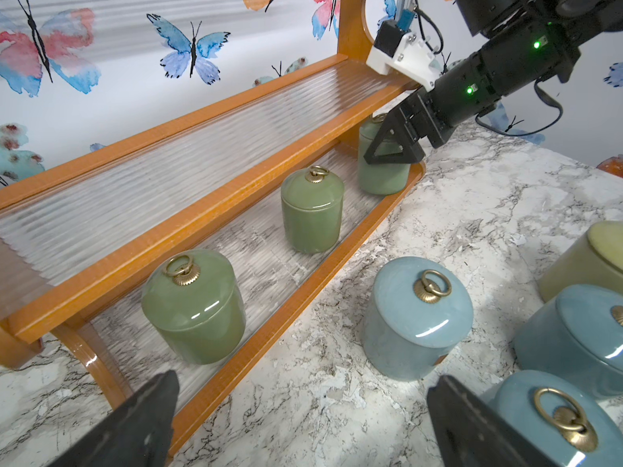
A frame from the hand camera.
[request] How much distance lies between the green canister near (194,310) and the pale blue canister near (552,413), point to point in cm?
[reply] 24.5 centimetres
